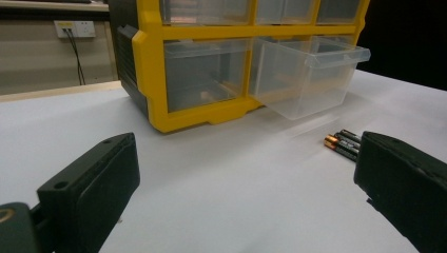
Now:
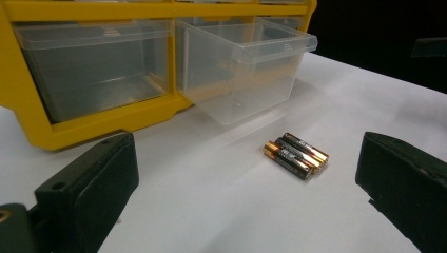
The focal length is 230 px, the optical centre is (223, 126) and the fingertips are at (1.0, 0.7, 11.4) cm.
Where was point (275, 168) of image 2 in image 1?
[335, 155]
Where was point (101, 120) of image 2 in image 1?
[196, 113]
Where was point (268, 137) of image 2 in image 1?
[325, 133]
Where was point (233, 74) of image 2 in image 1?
[304, 78]
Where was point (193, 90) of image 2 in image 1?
[264, 93]
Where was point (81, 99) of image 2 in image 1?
[184, 96]
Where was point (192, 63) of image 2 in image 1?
[265, 72]
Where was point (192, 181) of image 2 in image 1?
[269, 161]
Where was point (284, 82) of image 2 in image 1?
[337, 90]
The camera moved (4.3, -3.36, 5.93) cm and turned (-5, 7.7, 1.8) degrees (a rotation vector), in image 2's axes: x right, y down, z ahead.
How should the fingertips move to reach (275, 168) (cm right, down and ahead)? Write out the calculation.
Same point in image 1: (335, 155)
Lens distortion: small
Corrected for the turn = (335, 155) rotated by (5, -7.7, -1.8) degrees = (299, 131)
Disparity in y = 131 - 168 = -37 px
Pixels from centre = 131 - 126 = 5 px
Depth = (focal length * move down - pixels from centre * move ahead) / disparity = (230 * (-3.36) - 5 * 5.93) / (-37) = (-772.8 - 29.65) / (-37) = -802.45 / (-37) = 21.7 cm
Right of the camera = (x - centre x) * depth / focal length = (275 - 223) * 21.7 / 230 = 4.9 cm
Down from the camera = (y - centre y) * depth / focal length = (168 - 126) * 21.7 / 230 = 4.0 cm
Offset = (right, down, depth) - fingertips = (4.9, 4.0, 21.7) - (1.0, 0.7, 11.4) = (3.9, 3.3, 10.3) cm
Between the fingers? no
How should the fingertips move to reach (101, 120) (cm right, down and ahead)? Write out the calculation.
Same point in image 1: (196, 113)
Lens distortion: small
Corrected for the turn = (196, 113) rotated by (5, -7.7, -1.8) degrees = (163, 93)
Disparity in x = 163 - 101 = 62 px
Pixels from centre = 163 - 223 = -60 px
Depth = (focal length * move right - pixels from centre * move ahead) / disparity = (230 * 4.3 - (-60) * 5.93) / 62 = (989 - (-355.8)) / 62 = 1344.8 / 62 = 21.7 cm
Right of the camera = (x - centre x) * depth / focal length = (101 - 223) * 21.7 / 230 = -11.5 cm
Down from the camera = (y - centre y) * depth / focal length = (120 - 126) * 21.7 / 230 = -0.6 cm
Offset = (right, down, depth) - fingertips = (-11.5, -0.6, 21.7) - (1.0, 0.7, 11.4) = (-12.5, -1.3, 10.3) cm
Between the fingers? no
